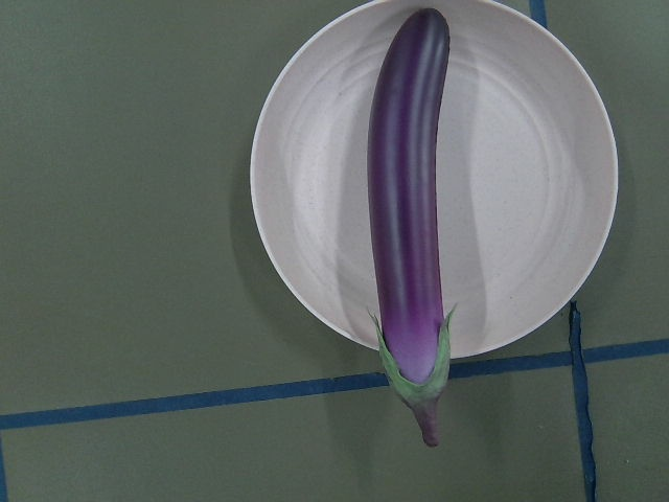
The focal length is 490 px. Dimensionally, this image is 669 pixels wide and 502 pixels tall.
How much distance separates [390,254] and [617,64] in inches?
8.24

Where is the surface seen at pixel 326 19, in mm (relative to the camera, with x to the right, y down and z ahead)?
(-6, -160, 331)

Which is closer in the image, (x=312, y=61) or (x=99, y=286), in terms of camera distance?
(x=312, y=61)

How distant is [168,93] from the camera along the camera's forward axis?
13.09 inches

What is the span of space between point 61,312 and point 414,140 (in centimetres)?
26.4

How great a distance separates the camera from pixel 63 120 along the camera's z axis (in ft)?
1.094

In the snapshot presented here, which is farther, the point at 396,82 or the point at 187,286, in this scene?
the point at 187,286

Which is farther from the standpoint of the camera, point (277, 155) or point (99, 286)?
point (99, 286)

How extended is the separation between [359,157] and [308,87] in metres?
0.055

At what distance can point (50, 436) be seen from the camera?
336 mm

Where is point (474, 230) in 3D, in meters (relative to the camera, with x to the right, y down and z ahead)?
(0.093, -0.016, 0.327)

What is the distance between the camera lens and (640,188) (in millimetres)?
329

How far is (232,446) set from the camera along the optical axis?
335 millimetres

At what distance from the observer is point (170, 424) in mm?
335

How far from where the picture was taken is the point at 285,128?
0.314 meters

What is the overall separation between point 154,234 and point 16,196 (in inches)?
3.92

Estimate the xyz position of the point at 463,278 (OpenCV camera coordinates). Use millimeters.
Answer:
(86, 17, 326)

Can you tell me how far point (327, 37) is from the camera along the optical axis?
0.996 ft

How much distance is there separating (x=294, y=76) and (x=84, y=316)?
0.215 meters

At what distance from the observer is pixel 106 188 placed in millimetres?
334

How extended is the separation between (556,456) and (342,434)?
14.7cm
